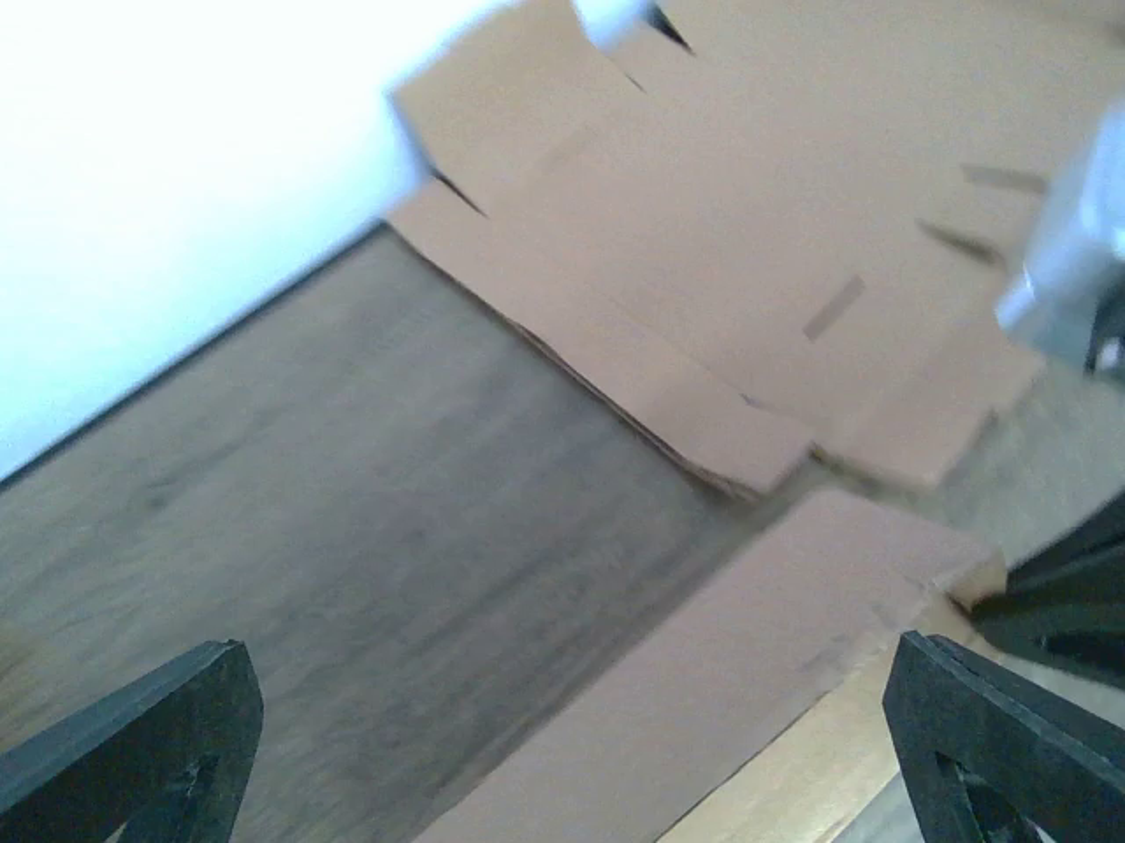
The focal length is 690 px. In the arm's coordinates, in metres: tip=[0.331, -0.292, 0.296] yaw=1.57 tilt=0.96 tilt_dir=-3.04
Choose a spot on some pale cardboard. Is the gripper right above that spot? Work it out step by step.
Pale cardboard: at (798, 624)
Spot straight below the gripper: (661, 778)
Offset right in the image ≈ 0.047 m
Offset up in the image ≈ 0.028 m
Image right, in the arm's axes = (cos(yaw), sin(yaw)) = (cos(1.57), sin(1.57)) = (0.001, 1.000)
Image up, in the arm's axes = (-sin(yaw), cos(yaw)) = (-1.000, 0.001)
Move = offset right × image right + offset up × image up = 0.047 × (0.001, 1.000) + 0.028 × (-1.000, 0.001) = (-0.028, 0.047) m
Goal = tip + move = (0.331, -0.292) + (-0.028, 0.047) = (0.303, -0.245) m
Distance to move = √((-0.028)² + 0.047²) = 0.055 m
Lined up (within 0.02 m)? 0.055 ≥ 0.02, so no
